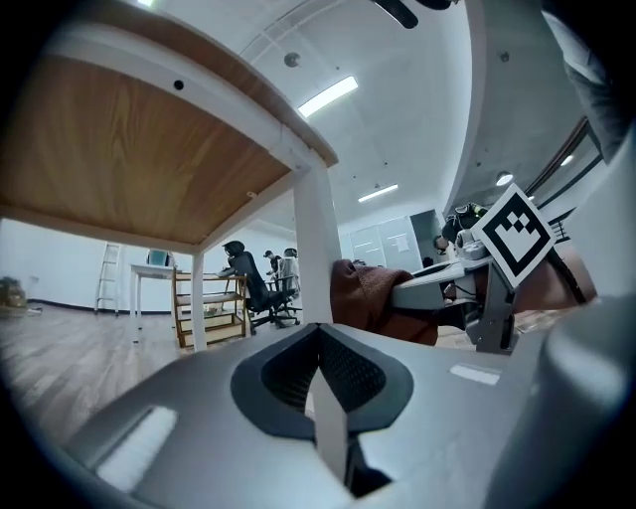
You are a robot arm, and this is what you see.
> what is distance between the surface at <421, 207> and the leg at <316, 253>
Around 548.9 cm, point to point.
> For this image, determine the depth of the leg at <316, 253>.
21.0 cm.
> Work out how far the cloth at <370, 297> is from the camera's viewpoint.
Roughly 16.7 cm from the viewpoint.
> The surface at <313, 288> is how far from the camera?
The surface at <313, 288> sits about 20.6 cm away.
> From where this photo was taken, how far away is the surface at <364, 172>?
425.5 cm from the camera.
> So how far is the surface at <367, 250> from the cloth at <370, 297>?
520.7 cm or so.
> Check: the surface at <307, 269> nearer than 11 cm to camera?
no
